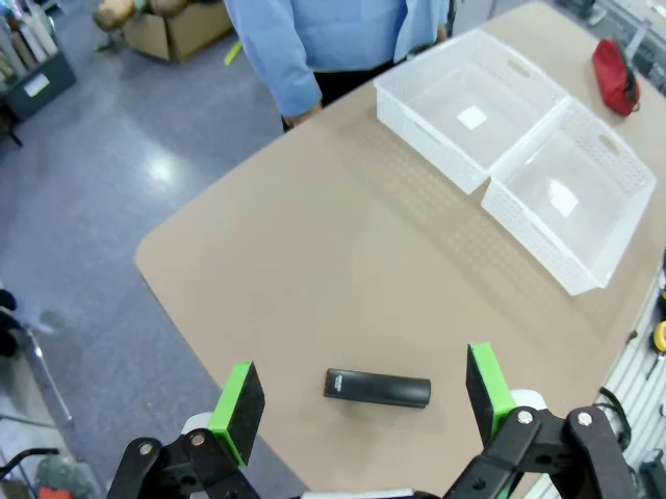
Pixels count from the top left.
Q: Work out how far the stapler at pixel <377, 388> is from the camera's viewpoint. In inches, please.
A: 15.1 in
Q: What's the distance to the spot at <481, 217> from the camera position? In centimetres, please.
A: 51.4 cm
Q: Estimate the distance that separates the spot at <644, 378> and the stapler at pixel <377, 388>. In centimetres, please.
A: 60.6 cm
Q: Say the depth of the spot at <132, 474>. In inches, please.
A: 3.3 in
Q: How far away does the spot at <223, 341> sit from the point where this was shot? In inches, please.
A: 17.4 in
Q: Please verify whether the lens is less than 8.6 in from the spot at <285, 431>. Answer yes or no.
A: no
